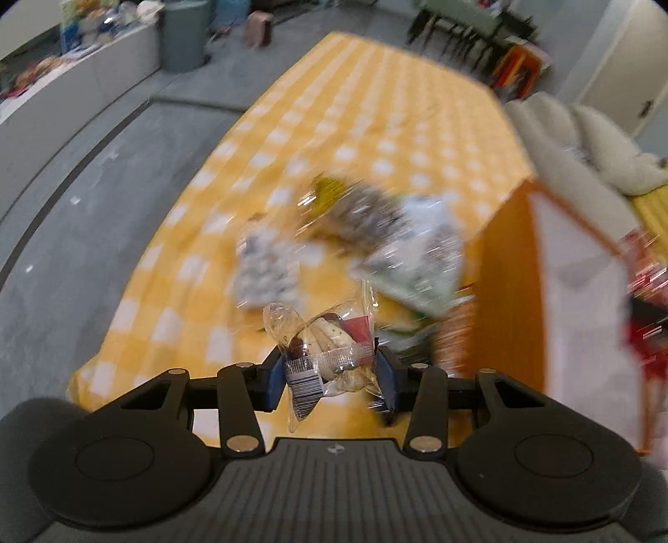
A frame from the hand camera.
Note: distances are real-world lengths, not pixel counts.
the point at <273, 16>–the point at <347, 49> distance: 2319 millimeters
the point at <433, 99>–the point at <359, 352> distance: 706 millimeters
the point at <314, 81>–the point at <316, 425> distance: 592 millimeters
